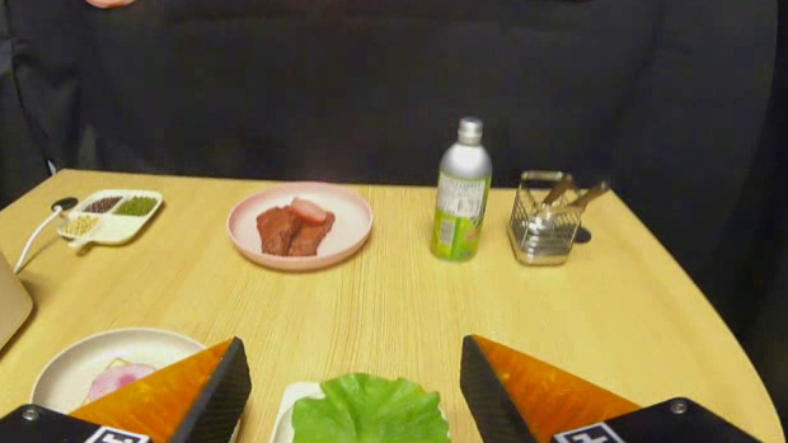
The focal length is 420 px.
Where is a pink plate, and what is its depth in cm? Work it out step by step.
Pixel: (355, 232)
Edges: (228, 226), (371, 226)
Apparent span = 371 - 228 = 143 px
True span ≈ 20.6 cm
Depth = focal length * true span / apparent span = 420 * 20.6 / 143 = 60.5 cm
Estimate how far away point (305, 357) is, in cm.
36.4
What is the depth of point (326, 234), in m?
0.571
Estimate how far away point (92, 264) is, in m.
0.484
